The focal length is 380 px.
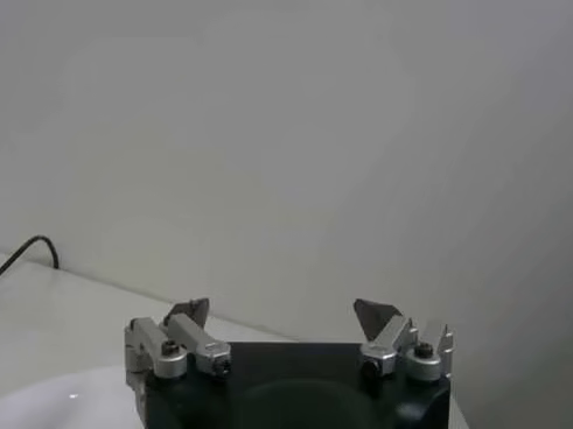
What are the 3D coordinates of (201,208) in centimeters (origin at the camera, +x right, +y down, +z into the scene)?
(-12.4, -0.9, 54.7)

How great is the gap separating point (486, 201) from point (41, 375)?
541mm

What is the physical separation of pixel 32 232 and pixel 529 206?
719mm

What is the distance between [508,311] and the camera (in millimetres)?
517

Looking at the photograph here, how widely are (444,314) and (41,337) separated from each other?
0.502 m

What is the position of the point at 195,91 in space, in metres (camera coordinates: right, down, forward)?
(-0.127, -0.171, 0.526)

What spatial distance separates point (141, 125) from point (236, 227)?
0.664 ft

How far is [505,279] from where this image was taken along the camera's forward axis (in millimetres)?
511

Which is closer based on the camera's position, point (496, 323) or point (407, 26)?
point (407, 26)

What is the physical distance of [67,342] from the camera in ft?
1.360

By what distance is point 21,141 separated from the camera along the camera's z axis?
570mm

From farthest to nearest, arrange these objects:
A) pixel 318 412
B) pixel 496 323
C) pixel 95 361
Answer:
pixel 496 323 > pixel 95 361 > pixel 318 412

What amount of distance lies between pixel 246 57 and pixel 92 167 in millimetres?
281

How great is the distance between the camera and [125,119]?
54.4cm

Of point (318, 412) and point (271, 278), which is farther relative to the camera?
point (271, 278)

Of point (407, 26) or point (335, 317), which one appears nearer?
point (407, 26)

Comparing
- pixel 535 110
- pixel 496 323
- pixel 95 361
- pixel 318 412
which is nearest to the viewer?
pixel 318 412

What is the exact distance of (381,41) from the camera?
1.594 feet

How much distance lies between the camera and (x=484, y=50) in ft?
1.549

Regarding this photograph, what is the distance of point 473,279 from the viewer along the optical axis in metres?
0.516

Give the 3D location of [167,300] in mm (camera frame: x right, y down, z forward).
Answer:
(-181, 130, 570)

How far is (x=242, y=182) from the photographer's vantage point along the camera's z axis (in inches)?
21.06

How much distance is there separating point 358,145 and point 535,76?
21.9cm
